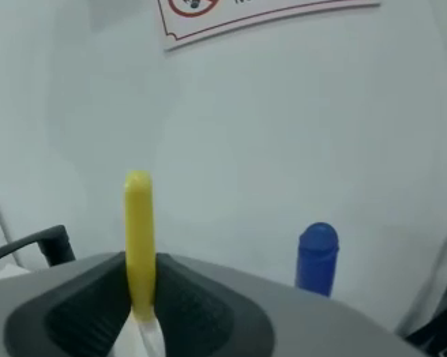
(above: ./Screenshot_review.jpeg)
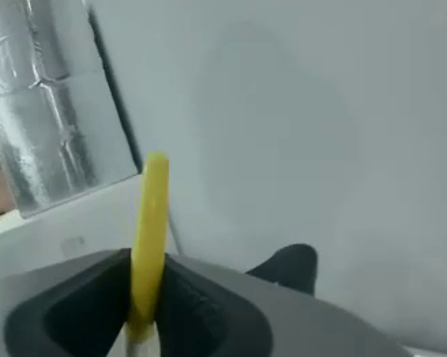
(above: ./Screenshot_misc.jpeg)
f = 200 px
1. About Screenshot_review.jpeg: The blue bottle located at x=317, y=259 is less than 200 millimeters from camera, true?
yes
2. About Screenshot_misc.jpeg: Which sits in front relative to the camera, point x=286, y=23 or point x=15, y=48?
Comparing how far point x=286, y=23 and point x=15, y=48 are from the camera, the nearer is point x=286, y=23.
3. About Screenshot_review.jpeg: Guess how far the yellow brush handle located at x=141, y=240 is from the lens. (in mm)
The distance from the camera to the yellow brush handle located at x=141, y=240 is 87 millimeters.
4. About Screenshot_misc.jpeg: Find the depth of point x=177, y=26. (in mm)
The camera sees point x=177, y=26 at a depth of 303 millimeters.
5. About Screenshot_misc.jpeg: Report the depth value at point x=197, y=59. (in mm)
Relative to the camera, point x=197, y=59 sits at a depth of 310 millimeters.
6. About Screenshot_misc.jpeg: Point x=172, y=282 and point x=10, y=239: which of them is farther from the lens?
Looking at point x=172, y=282 and point x=10, y=239, the one further back is point x=10, y=239.
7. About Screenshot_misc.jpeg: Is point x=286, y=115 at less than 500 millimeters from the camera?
yes
